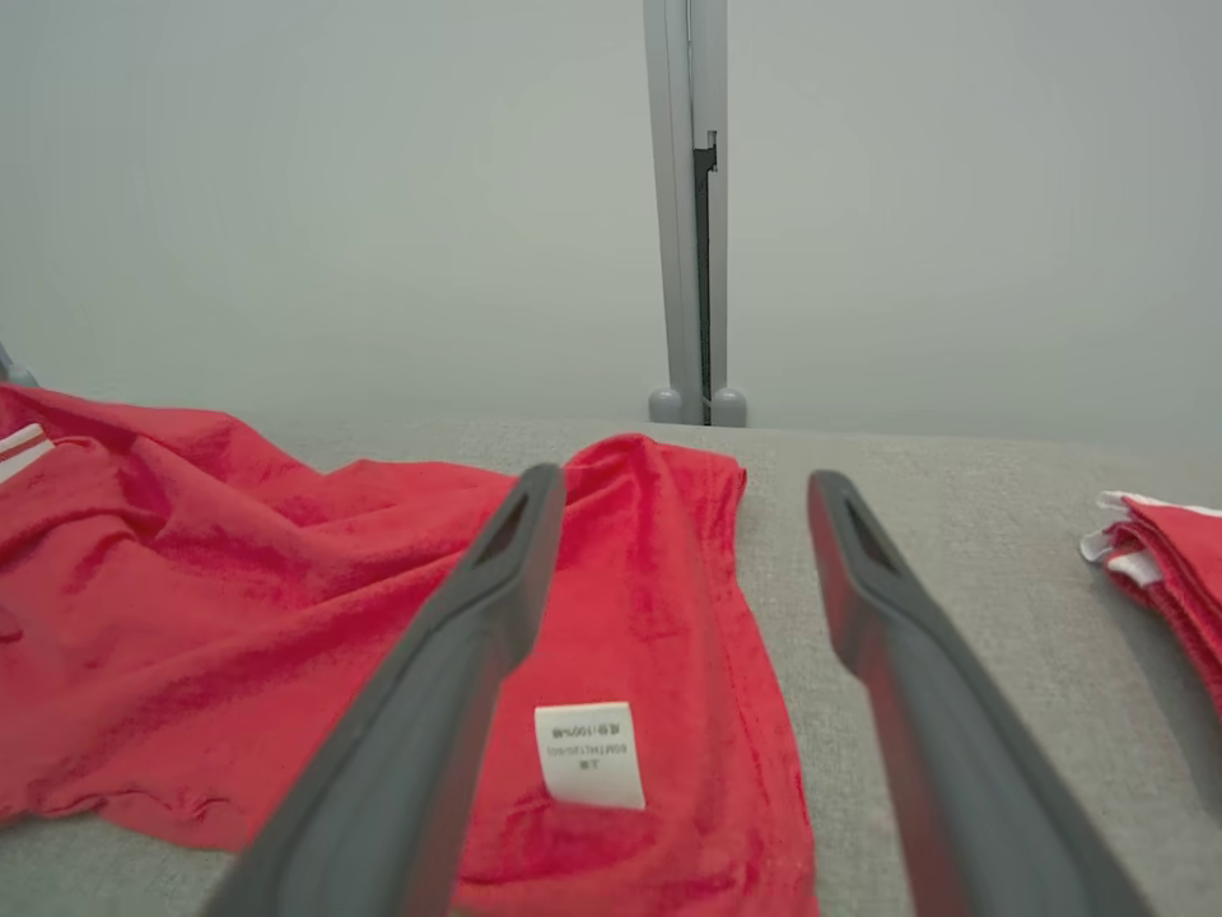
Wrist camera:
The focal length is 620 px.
Q1. would the care label near (584, 730) be more than 1 centimeter across
A1. yes

Q2. Estimate depth: the care label near (584, 730). In cm, please. Roughly is fine.
A2. about 16 centimeters

